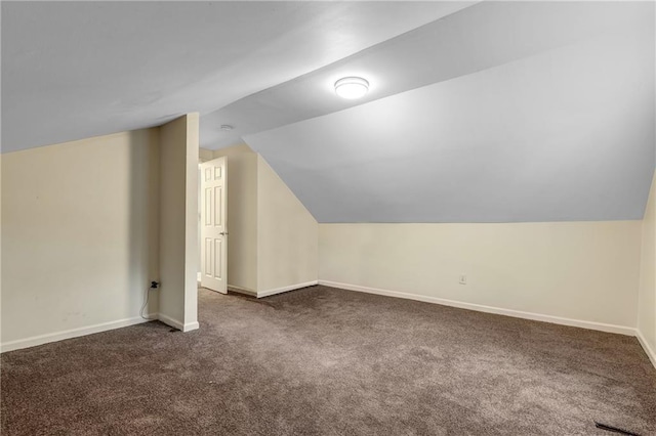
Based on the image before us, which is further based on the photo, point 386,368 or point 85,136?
point 85,136

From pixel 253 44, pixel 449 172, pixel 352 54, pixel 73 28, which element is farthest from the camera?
pixel 449 172

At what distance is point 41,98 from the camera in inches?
67.7

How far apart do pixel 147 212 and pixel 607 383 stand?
4.12 meters

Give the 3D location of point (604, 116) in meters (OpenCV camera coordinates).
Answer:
(2.02, -0.75, 2.45)

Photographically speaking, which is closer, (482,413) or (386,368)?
(482,413)

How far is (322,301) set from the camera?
14.5 ft

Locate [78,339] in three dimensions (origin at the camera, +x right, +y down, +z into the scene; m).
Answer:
(-2.19, 1.07, 2.93)

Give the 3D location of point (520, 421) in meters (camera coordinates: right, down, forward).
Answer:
(1.03, 1.09, 1.79)

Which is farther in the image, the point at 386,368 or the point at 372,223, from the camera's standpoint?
the point at 372,223

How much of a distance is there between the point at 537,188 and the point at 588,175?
41 cm

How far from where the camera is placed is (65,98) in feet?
5.95

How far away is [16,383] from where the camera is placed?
84.0 inches

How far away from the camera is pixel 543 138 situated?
2770 millimetres

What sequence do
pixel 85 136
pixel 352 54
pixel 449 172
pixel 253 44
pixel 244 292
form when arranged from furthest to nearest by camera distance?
pixel 244 292
pixel 449 172
pixel 85 136
pixel 352 54
pixel 253 44

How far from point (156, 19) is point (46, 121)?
4.82 ft

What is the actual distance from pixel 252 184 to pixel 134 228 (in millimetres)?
1655

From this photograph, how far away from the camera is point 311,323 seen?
3.45 meters

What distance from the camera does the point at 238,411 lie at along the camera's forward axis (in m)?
1.84

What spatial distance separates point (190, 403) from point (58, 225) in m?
2.10

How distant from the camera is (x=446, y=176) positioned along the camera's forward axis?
358cm

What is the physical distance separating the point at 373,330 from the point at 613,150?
2.53 metres

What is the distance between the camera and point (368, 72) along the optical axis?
241 cm
